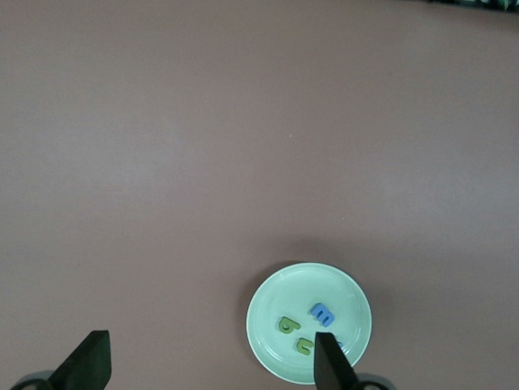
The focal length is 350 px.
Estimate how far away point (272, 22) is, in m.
0.56
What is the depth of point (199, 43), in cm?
55.7
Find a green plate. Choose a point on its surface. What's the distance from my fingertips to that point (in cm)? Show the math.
Where the fingertips would meet: at (212, 352), depth ≈ 16.4 cm
Green plate: at (272, 305), depth ≈ 57.9 cm
Forward = object depth − fingertip depth = 57.9 − 16.4 = 41.5 cm
Right of the fingertips ≈ 7.3 cm
Down from the fingertips ≈ 8.0 cm
Distance = √(forward² + right² + down²) = √(41.5² + 7.3² + 8.0²) = 42.9 cm
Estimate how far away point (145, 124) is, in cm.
56.5
